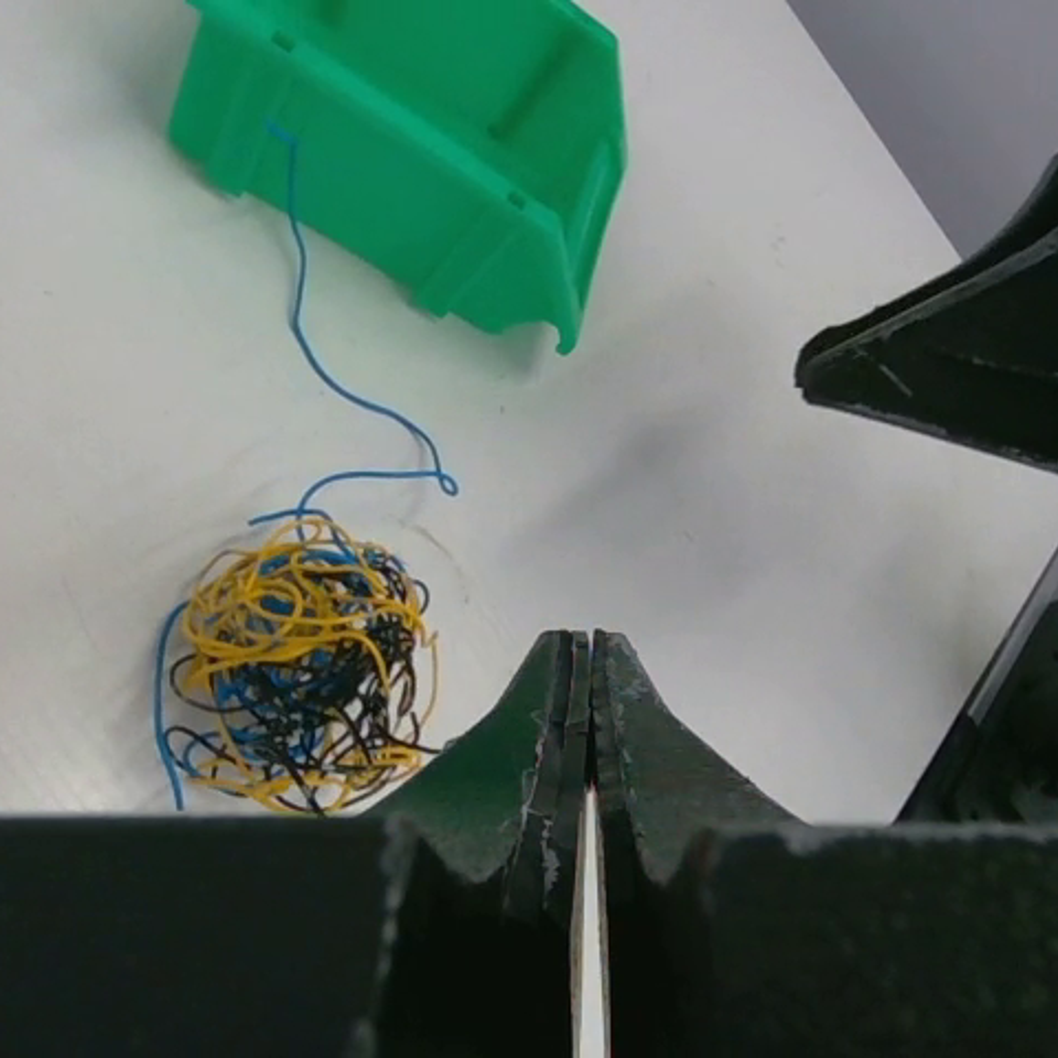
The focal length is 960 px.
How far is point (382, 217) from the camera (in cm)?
36.0
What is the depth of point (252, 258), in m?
0.358
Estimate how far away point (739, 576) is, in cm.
44.9
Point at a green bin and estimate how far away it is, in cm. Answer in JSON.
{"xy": [488, 111], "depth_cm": 43.1}
